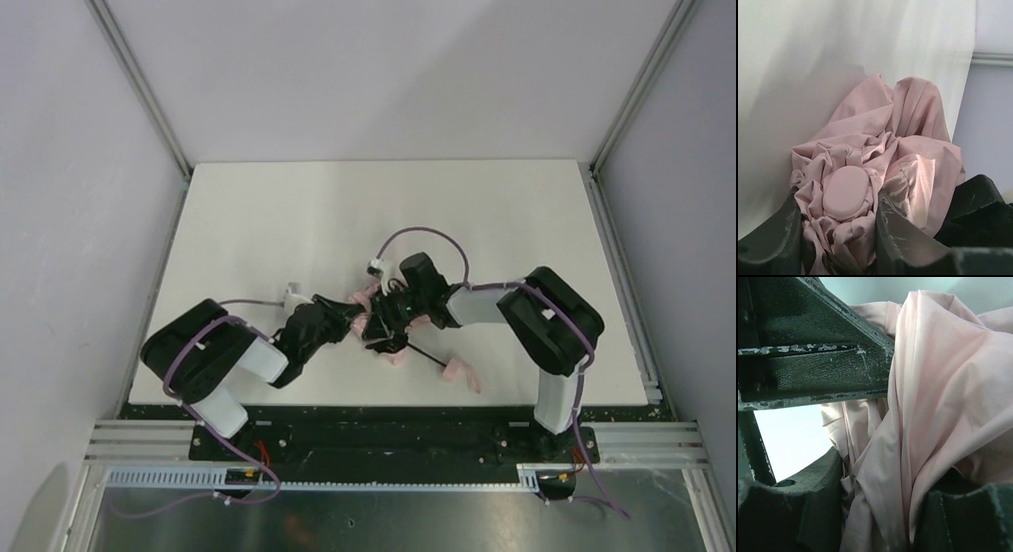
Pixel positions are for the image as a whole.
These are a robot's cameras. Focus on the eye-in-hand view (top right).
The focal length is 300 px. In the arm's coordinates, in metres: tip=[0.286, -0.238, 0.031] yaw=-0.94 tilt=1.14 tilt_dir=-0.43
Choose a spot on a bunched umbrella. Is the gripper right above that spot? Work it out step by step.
Bunched umbrella: pixel (903, 128)
Spot straight below the gripper: (791, 178)
Error right in the image ≈ 0.057 m
Error up in the image ≈ 0.018 m
Image right, in the arm's axes = (cos(yaw), sin(yaw)) = (cos(-0.94), sin(-0.94)) = (0.590, -0.808)
Image up, in the arm's axes = (-sin(yaw), cos(yaw)) = (0.808, 0.590)
Move = error right · image right + error up · image up = 0.057 · (0.590, -0.808) + 0.018 · (0.808, 0.590) = (0.048, -0.035) m
Target = tip + move = (0.286, -0.238) + (0.048, -0.035) = (0.334, -0.273) m
Length of the move = √(0.048² + (-0.035)²) = 0.059 m
Lined up (within 0.02 m)? 0.059 ≥ 0.02, so no
